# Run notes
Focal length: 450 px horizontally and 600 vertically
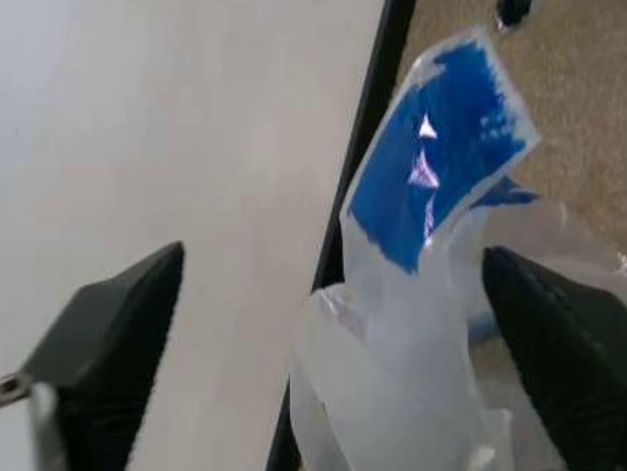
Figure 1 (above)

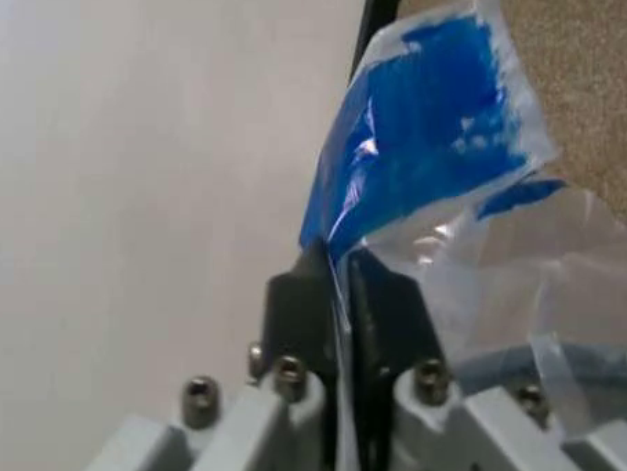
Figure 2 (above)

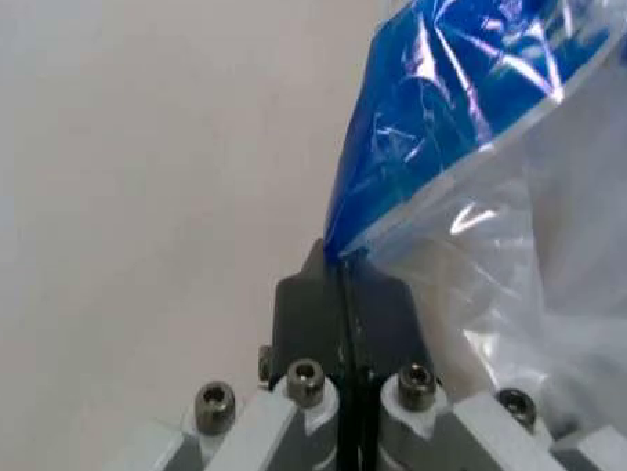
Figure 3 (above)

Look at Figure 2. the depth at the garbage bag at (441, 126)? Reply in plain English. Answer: The garbage bag at (441, 126) sits about 14.9 cm away.
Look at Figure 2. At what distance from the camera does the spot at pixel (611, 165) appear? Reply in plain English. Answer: 36.9 cm.
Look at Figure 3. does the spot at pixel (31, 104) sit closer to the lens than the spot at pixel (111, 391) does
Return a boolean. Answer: True
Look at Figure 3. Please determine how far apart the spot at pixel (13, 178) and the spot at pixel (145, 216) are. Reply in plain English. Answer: ~9.0 cm
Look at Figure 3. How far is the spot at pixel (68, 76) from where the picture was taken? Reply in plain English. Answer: About 27.7 cm from the camera.
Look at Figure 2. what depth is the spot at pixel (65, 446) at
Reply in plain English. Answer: That's 32.6 cm.
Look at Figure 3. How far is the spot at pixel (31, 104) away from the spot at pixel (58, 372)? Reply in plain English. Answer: roughly 14.4 cm
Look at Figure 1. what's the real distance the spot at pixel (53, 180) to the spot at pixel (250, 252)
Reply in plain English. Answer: Just about 19.0 cm.
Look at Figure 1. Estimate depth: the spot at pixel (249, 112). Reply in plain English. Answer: 44.6 cm, roughly.
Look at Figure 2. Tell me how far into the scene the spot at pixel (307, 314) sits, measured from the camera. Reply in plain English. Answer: Close to 10.8 cm.
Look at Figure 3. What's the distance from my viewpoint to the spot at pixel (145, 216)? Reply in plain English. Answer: It's 33.6 cm away.
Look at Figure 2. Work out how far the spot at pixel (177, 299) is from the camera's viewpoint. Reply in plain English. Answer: It's roughly 38.4 cm from the lens.
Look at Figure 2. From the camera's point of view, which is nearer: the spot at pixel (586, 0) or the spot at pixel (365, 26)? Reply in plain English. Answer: The spot at pixel (586, 0) sits closer.
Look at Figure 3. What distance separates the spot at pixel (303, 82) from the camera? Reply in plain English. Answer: I'd say 41.5 cm.
